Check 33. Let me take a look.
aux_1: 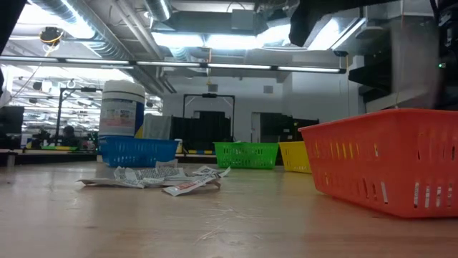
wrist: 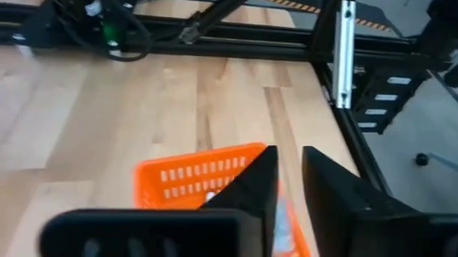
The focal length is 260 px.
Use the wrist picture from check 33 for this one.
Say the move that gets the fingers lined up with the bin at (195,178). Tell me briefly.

Approximately 0.071 m left and 0.080 m down.

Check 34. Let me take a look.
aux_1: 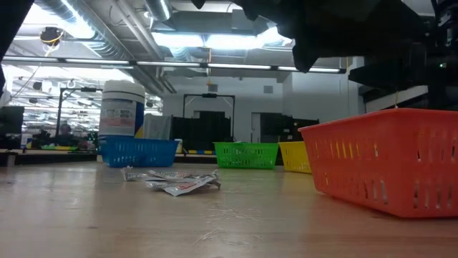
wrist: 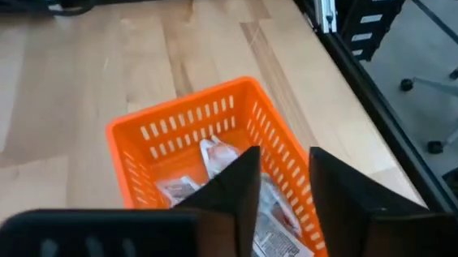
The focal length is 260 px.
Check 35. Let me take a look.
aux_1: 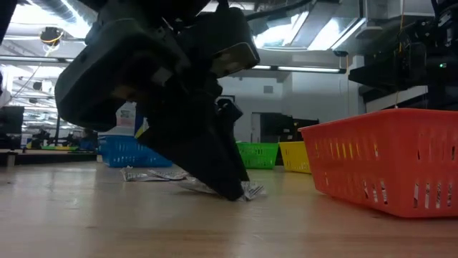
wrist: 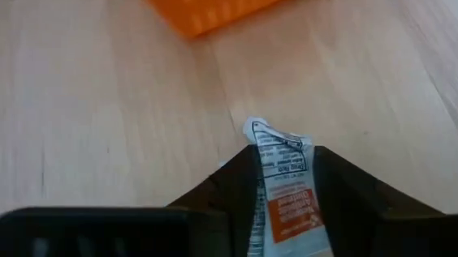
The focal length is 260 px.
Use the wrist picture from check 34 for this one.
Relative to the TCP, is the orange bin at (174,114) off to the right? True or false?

false

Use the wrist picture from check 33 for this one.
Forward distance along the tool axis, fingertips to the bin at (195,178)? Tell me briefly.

Close to 0.107 m.

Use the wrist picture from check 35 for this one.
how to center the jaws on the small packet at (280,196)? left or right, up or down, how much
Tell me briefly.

I'd say 0.003 m left and 0.009 m down.

